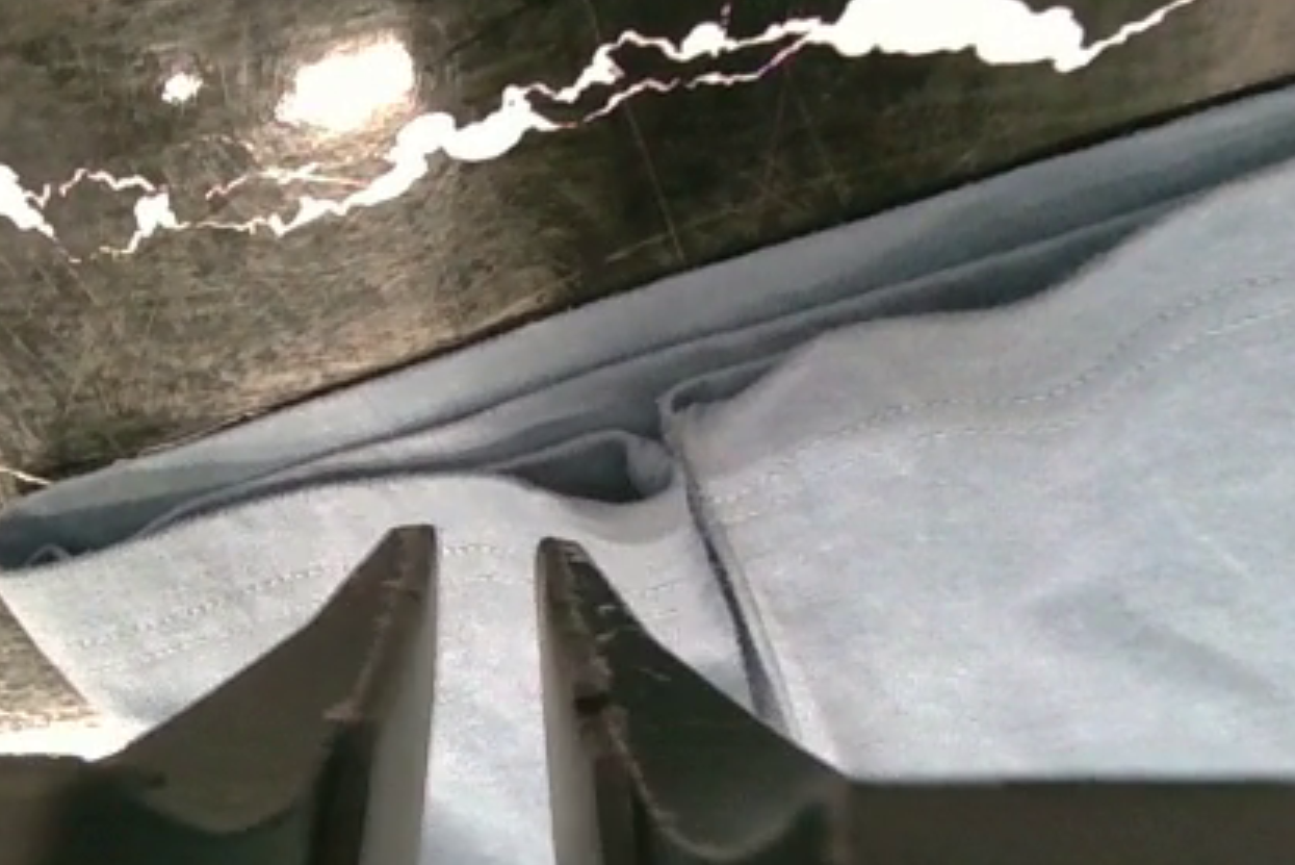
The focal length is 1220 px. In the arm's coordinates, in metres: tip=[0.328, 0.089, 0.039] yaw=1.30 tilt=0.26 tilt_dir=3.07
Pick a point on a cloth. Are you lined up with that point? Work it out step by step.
Cloth: pixel (1068, 466)
Spot straight below the gripper: (495, 464)
Offset right in the picture ≈ 0.076 m
Offset up in the picture ≈ 0.004 m
Picture right, in the arm's axes = (cos(yaw), sin(yaw)) = (cos(1.30), sin(1.30)) = (0.267, 0.964)
Picture up, in the arm's axes = (-sin(yaw), cos(yaw)) = (-0.964, 0.267)
Move = offset right × picture right + offset up × picture up = 0.076 × (0.267, 0.964) + 0.004 × (-0.964, 0.267) = (0.016, 0.074) m
New position = tip + move = (0.328, 0.089) + (0.016, 0.074) = (0.344, 0.163) m
Length of the move = √(0.016² + 0.074²) = 0.076 m
Lined up (within 0.02 m)? 0.076 ≥ 0.02, so no
